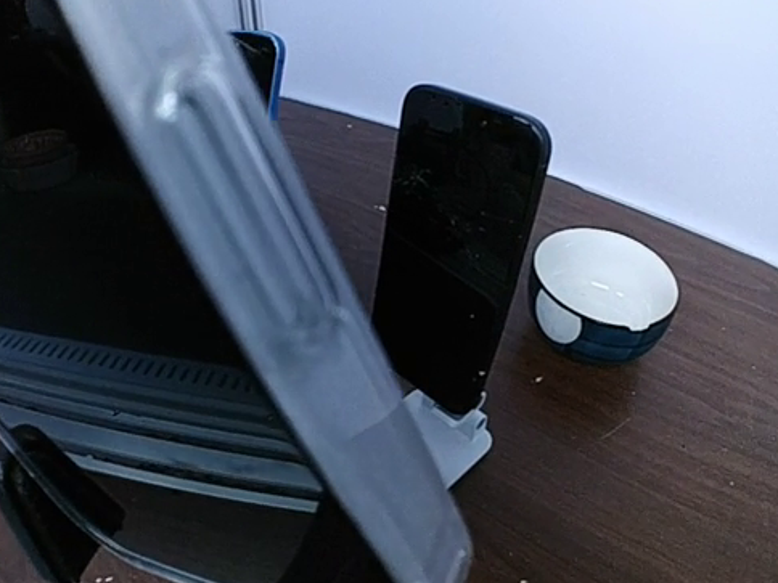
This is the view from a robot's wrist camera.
Q1. Which sideways move, left or right, lines the gripper up with the white-and-blue bowl near (x=601, y=289)?
A1. right

Q2. which way does the white-and-blue bowl near (x=601, y=289) need to move to get to the phone near (x=473, y=158)? left or right?
A2. left

Q3. To place the phone near (x=473, y=158) at the white-and-blue bowl near (x=601, y=289), would a person move it down or up in the picture?
A3. down

Q4. Can you tell whether the phone near (x=473, y=158) is farther from the camera or closer to it than the white-and-blue bowl near (x=601, y=289)?
A4. closer

